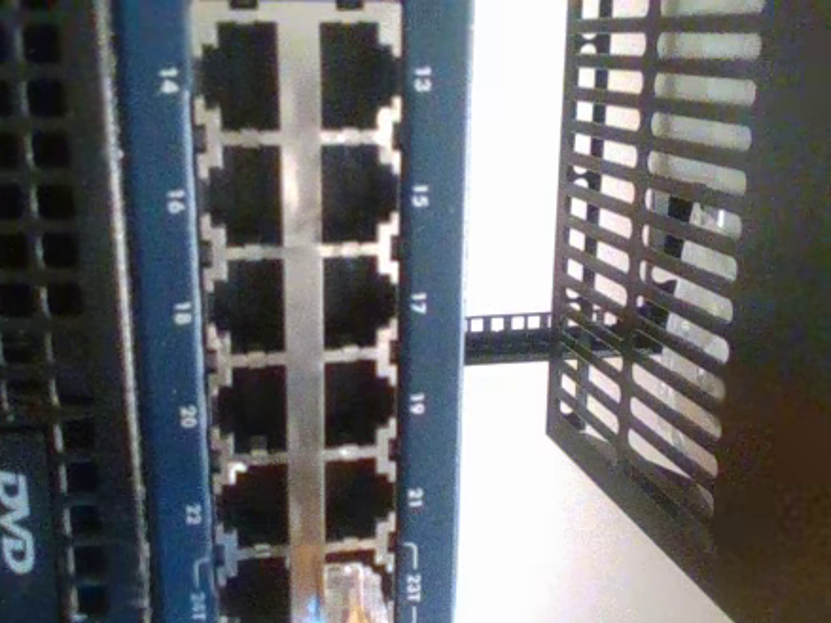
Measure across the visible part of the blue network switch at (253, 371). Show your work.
Actual size ≈ 4.3 cm
Opposite edges: (141, 371), (459, 371)
Size in the image = 459 - 141 = 318 px
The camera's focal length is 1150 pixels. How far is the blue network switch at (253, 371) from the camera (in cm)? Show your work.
Depth = focal length · actual size / size in the image = 1150 · 4.3 / 318 = 15.6 cm
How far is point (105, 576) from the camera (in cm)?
14.8
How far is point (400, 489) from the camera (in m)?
0.164
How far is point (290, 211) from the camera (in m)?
0.148
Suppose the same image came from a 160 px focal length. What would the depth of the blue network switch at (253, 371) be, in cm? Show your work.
Depth = focal length · actual size / size in the image = 160 · 4.3 / 318 = 2.2 cm
